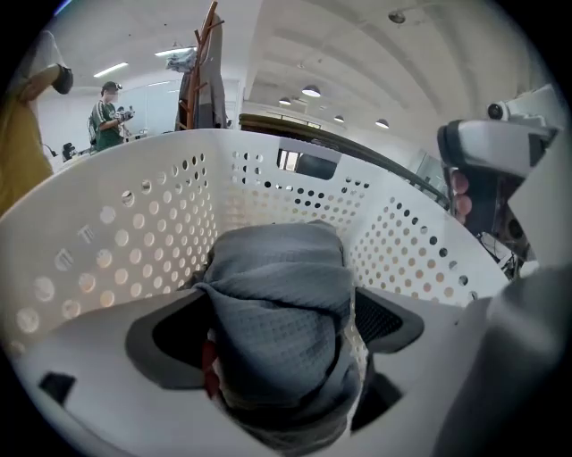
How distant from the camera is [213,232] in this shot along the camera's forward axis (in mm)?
173

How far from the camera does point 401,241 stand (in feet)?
0.421

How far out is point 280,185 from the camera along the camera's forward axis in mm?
173

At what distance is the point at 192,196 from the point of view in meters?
0.118

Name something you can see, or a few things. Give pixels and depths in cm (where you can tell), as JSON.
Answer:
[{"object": "basket wall", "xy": [115, 222]}, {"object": "grey clothes", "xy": [281, 303], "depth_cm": 9.9}]

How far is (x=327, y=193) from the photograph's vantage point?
179mm

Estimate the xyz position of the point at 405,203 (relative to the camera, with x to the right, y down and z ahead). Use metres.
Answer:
(0.143, -0.027, 0.130)

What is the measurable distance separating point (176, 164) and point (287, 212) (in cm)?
14.5

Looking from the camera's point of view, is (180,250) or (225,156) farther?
(225,156)

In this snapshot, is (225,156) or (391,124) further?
(391,124)

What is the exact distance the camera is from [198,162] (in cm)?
11.6

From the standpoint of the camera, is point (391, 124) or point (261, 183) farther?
point (391, 124)

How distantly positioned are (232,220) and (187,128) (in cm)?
76.5

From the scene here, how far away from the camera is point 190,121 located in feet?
1.694

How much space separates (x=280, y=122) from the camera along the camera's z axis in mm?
476

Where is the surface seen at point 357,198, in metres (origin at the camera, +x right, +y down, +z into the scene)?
(0.105, -0.040, 0.181)

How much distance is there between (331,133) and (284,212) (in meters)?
0.605

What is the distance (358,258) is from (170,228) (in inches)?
9.43
